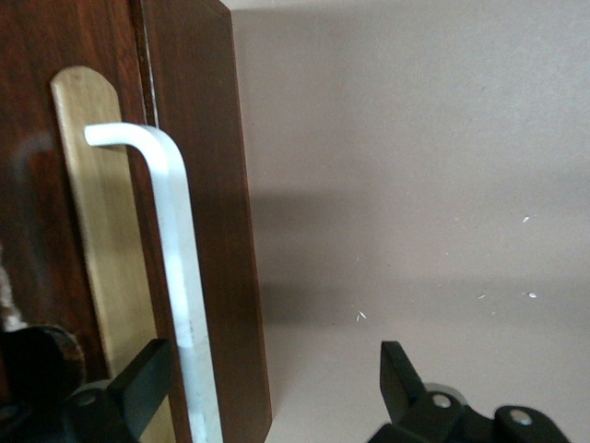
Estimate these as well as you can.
Relative to the gripper's fingertips, the pale brass-coloured backplate seen at (97, 232) is positioned 63 millimeters to the left, 63 millimeters up and 28 millimeters back.
The image puts the handle seen at (180, 277) at a depth of 131 millimeters.
To point straight at the handle seen at (180, 277), the robot's hand shifts in its camera picture up.
The horizontal offset in the image from the tool tip to the handle seen at (180, 277) is 33 millimeters to the left.
